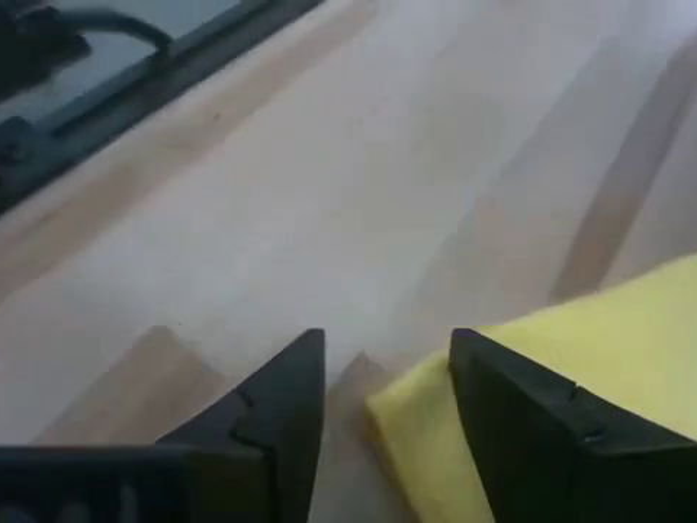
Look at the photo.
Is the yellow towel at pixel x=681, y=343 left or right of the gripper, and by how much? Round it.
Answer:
right: 8 cm
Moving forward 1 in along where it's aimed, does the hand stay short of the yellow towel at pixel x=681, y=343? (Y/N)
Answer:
N
